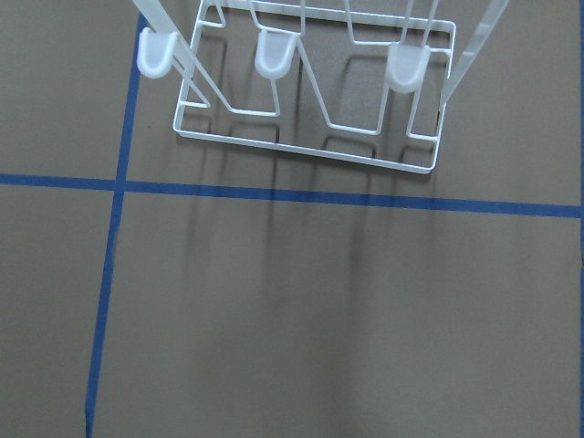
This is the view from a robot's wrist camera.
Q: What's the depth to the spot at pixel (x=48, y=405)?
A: The depth is 366 mm.
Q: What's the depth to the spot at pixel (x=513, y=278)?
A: The depth is 339 mm.
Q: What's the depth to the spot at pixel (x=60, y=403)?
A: The depth is 365 mm.
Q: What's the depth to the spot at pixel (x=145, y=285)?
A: The depth is 371 mm.
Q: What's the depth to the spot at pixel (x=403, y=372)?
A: The depth is 339 mm.
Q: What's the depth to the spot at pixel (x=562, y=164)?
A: The depth is 347 mm.
